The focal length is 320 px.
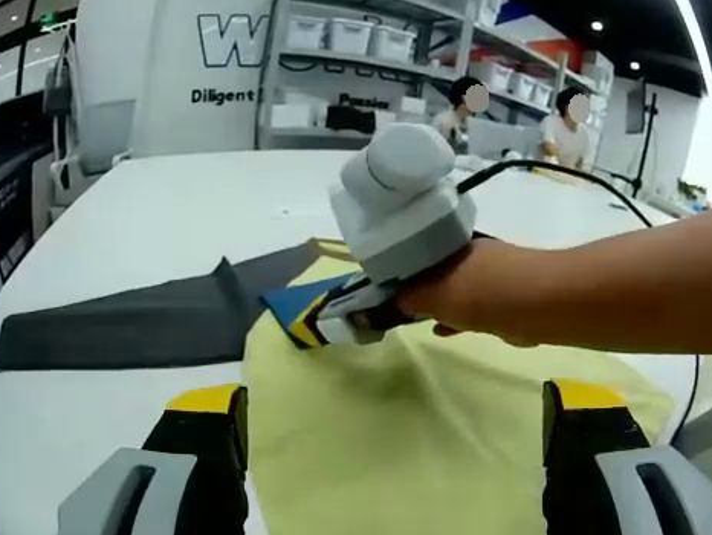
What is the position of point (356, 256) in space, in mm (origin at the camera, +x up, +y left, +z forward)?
(6, 0, 183)

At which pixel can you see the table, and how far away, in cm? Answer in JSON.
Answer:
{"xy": [210, 205], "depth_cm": 54.5}

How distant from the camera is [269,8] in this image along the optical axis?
1895 millimetres

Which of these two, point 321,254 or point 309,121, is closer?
point 321,254

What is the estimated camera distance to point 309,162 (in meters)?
0.911

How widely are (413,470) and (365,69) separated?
2.967 metres

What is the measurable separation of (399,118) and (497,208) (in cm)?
186.5

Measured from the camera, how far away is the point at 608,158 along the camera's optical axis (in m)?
3.745

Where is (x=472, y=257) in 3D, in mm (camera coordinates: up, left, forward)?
(5, -63, 169)

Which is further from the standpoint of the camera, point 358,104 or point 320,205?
point 358,104

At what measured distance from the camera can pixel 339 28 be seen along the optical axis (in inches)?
67.49

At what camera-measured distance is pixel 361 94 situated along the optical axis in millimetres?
2589

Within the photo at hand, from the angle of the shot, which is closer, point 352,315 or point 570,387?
point 570,387

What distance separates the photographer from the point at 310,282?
358mm

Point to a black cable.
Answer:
[576,175]

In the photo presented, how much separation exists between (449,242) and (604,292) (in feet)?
0.277

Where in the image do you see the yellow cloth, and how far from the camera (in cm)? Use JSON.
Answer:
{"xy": [425, 457], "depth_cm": 18.6}

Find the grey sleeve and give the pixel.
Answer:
(116, 320)

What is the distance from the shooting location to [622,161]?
3.547 m

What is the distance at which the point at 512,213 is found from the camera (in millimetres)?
681

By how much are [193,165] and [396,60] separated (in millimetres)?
1815
